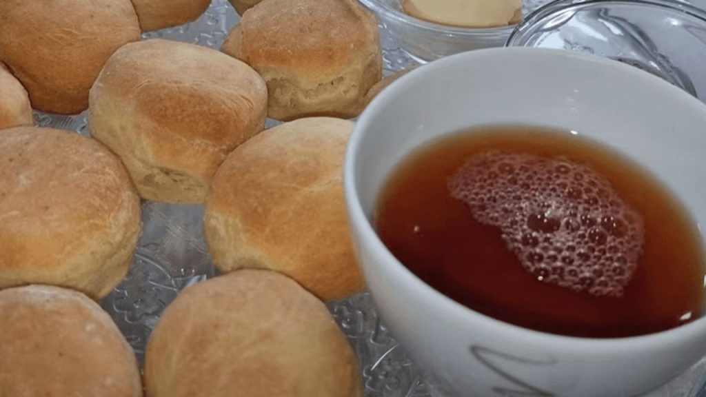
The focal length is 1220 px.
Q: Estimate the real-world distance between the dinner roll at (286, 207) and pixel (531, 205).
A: around 0.07 metres
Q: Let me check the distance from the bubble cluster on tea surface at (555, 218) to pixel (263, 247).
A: around 0.09 metres
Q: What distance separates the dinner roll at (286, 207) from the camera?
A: around 0.36 metres
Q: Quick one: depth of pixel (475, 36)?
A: around 0.46 metres
